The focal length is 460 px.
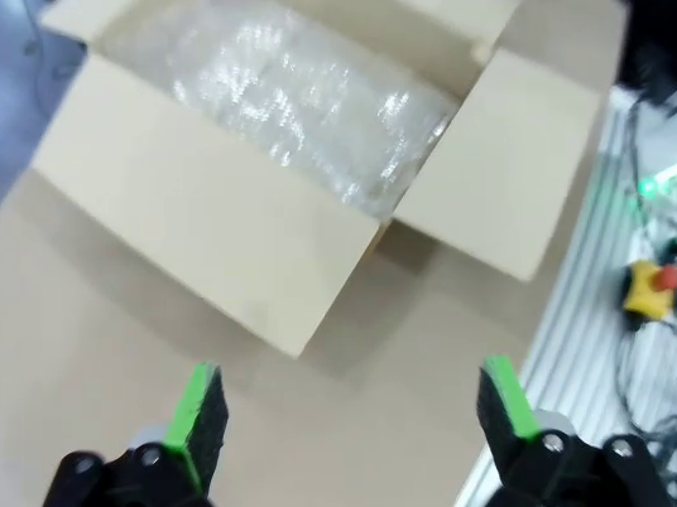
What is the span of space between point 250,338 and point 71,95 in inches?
12.11

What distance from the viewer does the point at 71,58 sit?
1456mm

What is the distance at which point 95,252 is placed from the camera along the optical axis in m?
0.43

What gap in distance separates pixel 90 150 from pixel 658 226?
2.973 feet

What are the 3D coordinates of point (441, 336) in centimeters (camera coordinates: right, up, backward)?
(10.5, -8.5, -45.5)

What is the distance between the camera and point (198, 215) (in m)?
0.38

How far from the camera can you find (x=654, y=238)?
0.71m

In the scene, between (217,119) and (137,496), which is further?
(217,119)

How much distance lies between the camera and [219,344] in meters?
0.42

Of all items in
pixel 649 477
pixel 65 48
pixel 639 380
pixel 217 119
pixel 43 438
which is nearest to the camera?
pixel 649 477

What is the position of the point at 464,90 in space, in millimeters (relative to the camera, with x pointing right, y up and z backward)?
(152, 198, -517)

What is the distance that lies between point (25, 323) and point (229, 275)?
0.25m

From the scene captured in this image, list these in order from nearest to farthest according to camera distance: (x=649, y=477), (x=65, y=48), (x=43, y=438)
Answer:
(x=649, y=477) < (x=43, y=438) < (x=65, y=48)

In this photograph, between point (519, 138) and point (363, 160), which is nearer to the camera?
point (519, 138)

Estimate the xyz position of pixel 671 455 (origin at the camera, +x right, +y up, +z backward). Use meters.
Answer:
(0.568, -0.352, -0.582)

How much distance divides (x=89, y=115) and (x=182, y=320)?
8.79 inches

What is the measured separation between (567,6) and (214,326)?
75.4 cm

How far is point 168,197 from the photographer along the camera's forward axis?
1.244 feet

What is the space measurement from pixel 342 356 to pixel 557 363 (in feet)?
1.20

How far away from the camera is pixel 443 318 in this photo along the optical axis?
461mm

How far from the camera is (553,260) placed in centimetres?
49.7

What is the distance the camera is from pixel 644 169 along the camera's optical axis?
73.4cm

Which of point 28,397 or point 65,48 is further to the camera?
point 65,48
